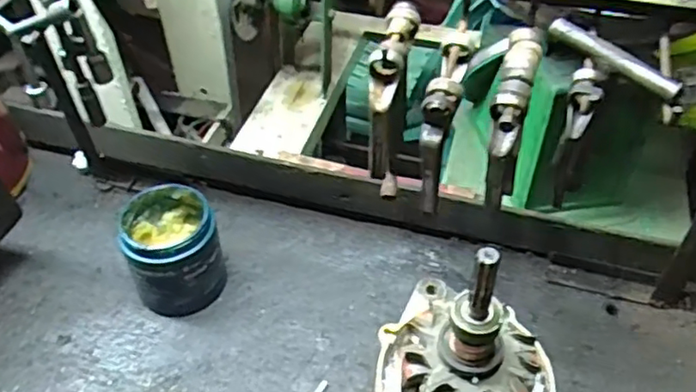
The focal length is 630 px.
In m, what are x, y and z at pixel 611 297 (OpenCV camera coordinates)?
(0.267, 0.103, 0.641)

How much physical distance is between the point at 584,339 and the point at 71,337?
503 millimetres

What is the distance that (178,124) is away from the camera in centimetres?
118.7

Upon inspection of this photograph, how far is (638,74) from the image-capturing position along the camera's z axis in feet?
1.314

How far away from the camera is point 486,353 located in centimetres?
43.9

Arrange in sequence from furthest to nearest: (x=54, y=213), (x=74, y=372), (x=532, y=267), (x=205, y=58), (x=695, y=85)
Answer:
(x=205, y=58) → (x=695, y=85) → (x=54, y=213) → (x=532, y=267) → (x=74, y=372)

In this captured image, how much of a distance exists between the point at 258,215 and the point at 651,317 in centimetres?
43.5

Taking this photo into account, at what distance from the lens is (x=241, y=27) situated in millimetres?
890

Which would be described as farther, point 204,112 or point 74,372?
point 204,112

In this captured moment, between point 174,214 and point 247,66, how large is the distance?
0.456m

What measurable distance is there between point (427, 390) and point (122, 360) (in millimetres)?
326

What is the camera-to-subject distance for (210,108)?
125.1 cm

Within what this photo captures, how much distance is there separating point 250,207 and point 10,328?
280 millimetres

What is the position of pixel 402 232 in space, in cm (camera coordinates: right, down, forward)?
(6.1, 4.1, 71.3)

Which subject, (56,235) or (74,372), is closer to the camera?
(74,372)

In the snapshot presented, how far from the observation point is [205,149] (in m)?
0.741

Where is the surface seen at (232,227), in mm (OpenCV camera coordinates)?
(-134, 36, 734)

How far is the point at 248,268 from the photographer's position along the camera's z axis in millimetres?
693

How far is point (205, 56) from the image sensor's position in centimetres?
120.5

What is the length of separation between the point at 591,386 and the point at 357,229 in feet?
0.943

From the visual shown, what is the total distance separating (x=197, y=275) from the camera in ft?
2.026

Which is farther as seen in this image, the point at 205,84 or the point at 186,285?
the point at 205,84

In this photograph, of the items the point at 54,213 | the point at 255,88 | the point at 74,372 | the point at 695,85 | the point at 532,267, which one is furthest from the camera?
the point at 255,88
